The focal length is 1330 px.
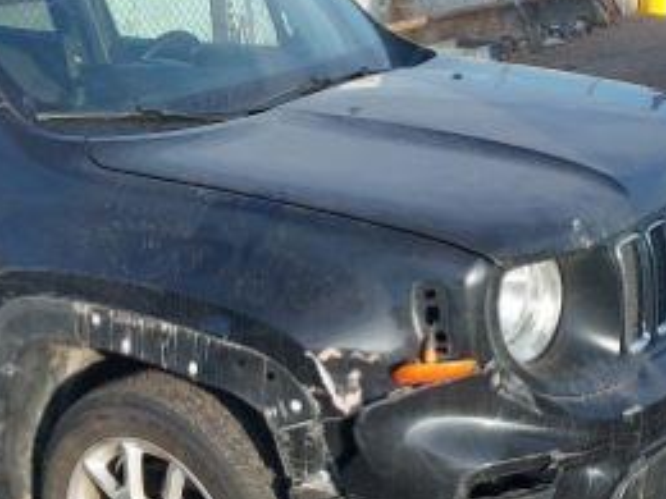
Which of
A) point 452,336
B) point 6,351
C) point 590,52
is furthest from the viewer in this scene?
point 590,52

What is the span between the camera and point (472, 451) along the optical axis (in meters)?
2.71

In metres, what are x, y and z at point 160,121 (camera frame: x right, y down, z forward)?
(-0.45, -0.33, 3.43)

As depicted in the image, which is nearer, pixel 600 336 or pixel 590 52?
pixel 600 336

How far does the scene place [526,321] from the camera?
2.87m

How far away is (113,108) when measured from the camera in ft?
11.4

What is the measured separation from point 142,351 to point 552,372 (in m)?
0.90

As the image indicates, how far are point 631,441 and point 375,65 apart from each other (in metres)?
1.75

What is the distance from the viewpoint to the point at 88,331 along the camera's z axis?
3.07m

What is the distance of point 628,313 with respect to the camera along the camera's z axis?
9.82ft

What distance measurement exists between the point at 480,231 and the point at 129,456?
100 centimetres

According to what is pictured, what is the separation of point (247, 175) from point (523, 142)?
721 millimetres

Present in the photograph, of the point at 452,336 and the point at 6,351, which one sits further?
the point at 6,351

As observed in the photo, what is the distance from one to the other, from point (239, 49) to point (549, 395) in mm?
1661

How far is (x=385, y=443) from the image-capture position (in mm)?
2714

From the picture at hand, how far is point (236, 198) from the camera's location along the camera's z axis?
9.62 ft

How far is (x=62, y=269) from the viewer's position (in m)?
3.09

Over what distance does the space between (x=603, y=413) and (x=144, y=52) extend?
1718 mm

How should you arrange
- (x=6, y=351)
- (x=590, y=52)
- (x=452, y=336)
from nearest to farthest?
1. (x=452, y=336)
2. (x=6, y=351)
3. (x=590, y=52)

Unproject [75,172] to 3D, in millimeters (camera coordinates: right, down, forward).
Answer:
(-619, -186, 3166)

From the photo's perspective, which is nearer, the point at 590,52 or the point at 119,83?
the point at 119,83

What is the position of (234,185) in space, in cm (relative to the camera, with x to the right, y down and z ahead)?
(-22, -14, 298)

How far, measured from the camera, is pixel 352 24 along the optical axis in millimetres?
4446
